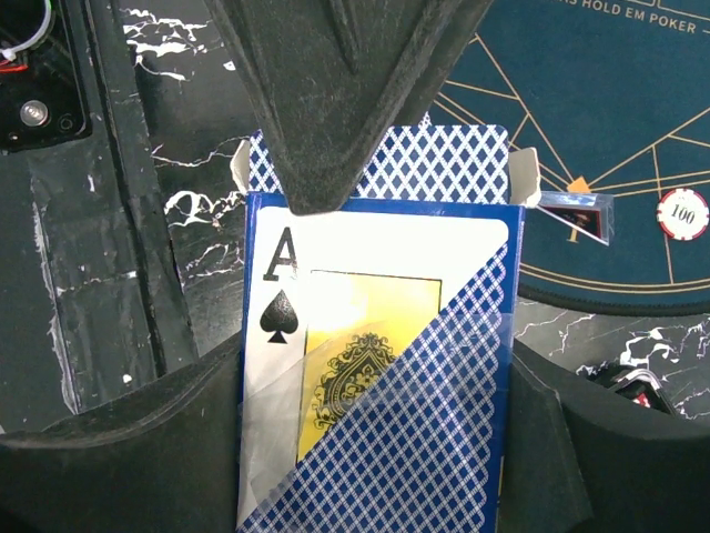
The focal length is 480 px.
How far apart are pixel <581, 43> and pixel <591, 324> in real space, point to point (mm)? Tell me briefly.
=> Measured in 3D, the distance from pixel <581, 43> to pixel <591, 324> is 221 millimetres.
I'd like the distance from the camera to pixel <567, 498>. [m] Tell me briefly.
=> The camera is separated from pixel <567, 498> by 0.073 metres.
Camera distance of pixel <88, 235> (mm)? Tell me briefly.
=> The z-distance from the camera to pixel <88, 235> is 375 millimetres.
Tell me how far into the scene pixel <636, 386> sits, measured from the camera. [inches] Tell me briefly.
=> From the viewpoint of this photo, pixel <636, 386> is 12.4 inches away.
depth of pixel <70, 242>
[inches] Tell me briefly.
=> Pixel <70, 242> appears at a camera distance of 14.7 inches.
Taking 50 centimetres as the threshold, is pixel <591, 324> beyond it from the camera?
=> no
